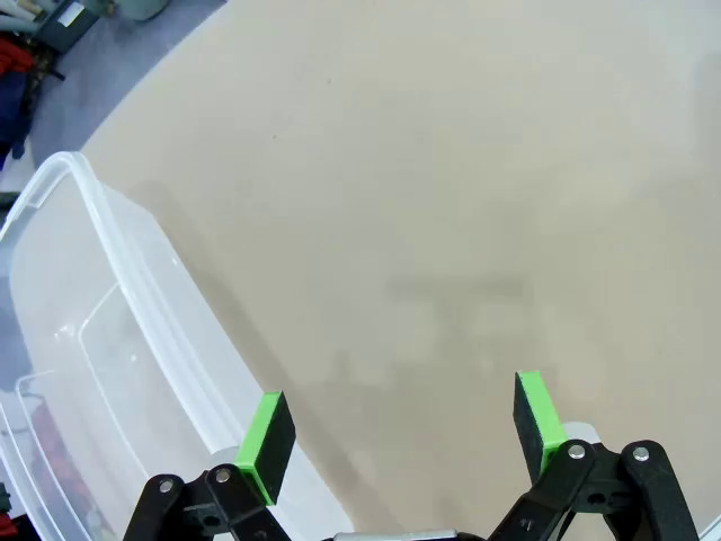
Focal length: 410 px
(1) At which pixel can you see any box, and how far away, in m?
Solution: [107, 241], 0.182 m
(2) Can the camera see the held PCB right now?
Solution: No.
